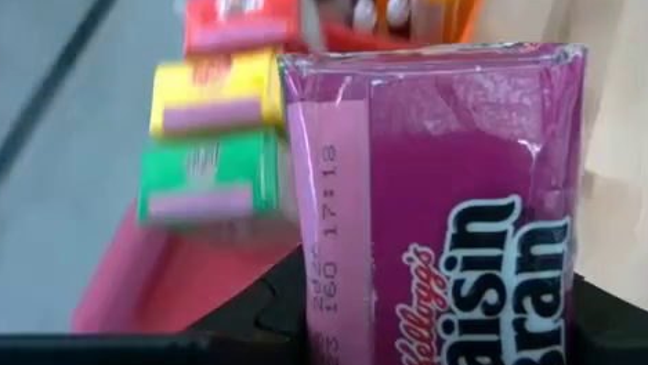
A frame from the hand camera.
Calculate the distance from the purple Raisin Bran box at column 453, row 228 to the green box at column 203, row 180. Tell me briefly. Approximately 0.188 m.
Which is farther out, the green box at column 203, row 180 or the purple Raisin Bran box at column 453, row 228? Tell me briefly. The more distant is the green box.
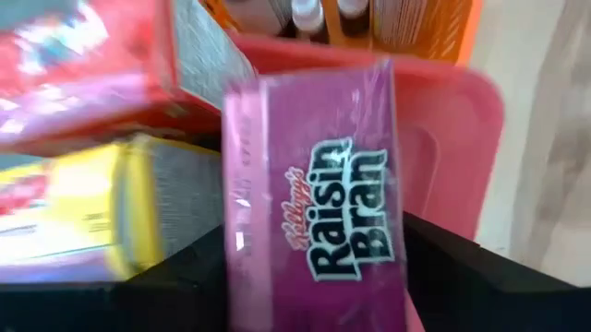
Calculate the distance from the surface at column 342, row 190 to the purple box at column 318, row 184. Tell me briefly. Approximately 0.005 m.
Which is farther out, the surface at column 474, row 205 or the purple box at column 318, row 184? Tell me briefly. The more distant is the surface at column 474, row 205.
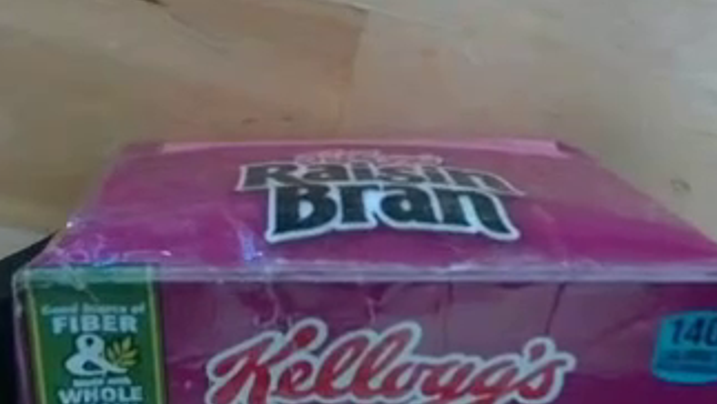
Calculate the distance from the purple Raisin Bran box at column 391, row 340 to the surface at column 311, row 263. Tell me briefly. Approximately 0.011 m.
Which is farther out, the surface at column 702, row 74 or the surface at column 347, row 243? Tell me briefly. The more distant is the surface at column 702, row 74.
